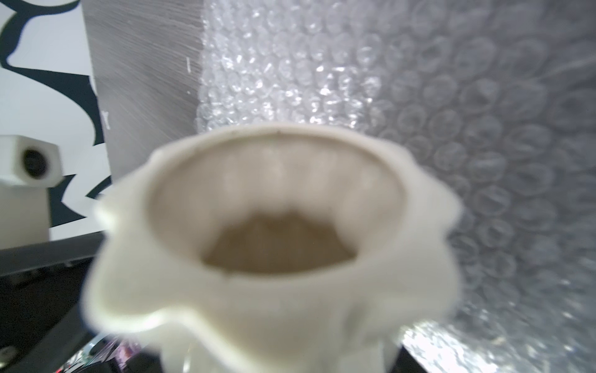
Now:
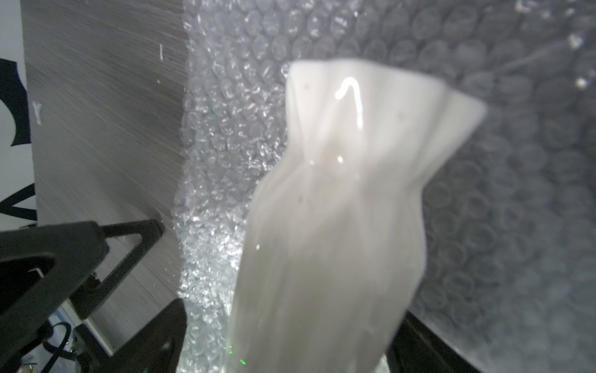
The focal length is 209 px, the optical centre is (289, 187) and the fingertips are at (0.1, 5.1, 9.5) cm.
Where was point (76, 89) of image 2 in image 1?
[130, 100]
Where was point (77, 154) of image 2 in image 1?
[135, 154]
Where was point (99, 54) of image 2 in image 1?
[142, 68]
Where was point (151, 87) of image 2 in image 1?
[183, 97]
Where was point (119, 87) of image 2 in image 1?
[160, 97]
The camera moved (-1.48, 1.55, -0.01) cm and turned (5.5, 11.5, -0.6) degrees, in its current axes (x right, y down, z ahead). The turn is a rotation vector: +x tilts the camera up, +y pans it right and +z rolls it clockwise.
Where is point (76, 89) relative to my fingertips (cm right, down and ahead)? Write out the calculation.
In image 1: (130, 100)
Lens distortion: small
Corrected for the turn = (130, 100) rotated by (-5.5, -11.5, 0.6) degrees = (61, 106)
Parallax in y = 106 − 89 = 17 px
Pixels from centre = 106 − 187 = -81 px
Depth = (focal length × move down − pixels from centre × move ahead) / parallax = (209 × 1.55 − (-81) × (-0.01)) / 17 = (323.95 − 0.81) / 17 = 323.14 / 17 = 19.0 cm
Right of the camera ≈ -19.4 cm
Down from the camera ≈ -8.4 cm
Offset = (right, down, depth) − fingertips = (-19.4, -8.4, 19.0) − (0.1, 5.1, 9.5) = (-19.5, -13.5, 9.5) cm
Between the fingers? no
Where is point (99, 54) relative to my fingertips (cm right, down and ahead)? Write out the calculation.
In image 1: (142, 68)
Lens distortion: small
Corrected for the turn = (142, 68) rotated by (-5.5, -11.5, 0.6) degrees = (81, 73)
Parallax in y = 73 − 54 = 19 px
Pixels from centre = 73 − 187 = -114 px
Depth = (focal length × move down − pixels from centre × move ahead) / parallax = (209 × 1.55 − (-114) × (-0.01)) / 19 = (323.95 − 1.14) / 19 = 322.81 / 19 = 17.0 cm
Right of the camera ≈ -15.5 cm
Down from the camera ≈ -10.1 cm
Offset = (right, down, depth) − fingertips = (-15.5, -10.1, 17.0) − (0.1, 5.1, 9.5) = (-15.6, -15.2, 7.5) cm
Between the fingers? no
